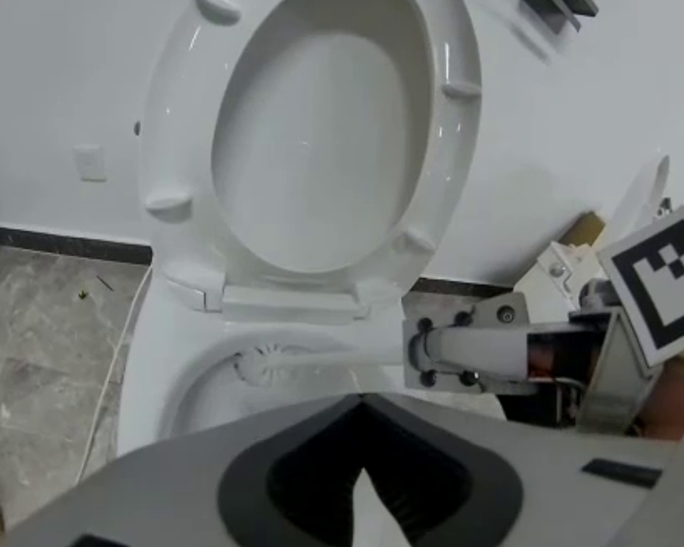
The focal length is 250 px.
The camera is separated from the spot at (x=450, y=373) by 16.2 cm.
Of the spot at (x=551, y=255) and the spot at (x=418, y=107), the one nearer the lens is the spot at (x=418, y=107).
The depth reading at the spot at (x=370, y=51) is 21.5 cm.
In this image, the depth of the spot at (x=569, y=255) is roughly 64.6 cm.
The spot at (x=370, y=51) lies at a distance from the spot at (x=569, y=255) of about 85.2 cm.
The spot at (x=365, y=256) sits 29.8 cm from the camera.
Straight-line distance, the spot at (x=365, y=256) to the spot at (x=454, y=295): 97.0 cm.
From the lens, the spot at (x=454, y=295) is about 112.1 cm away.
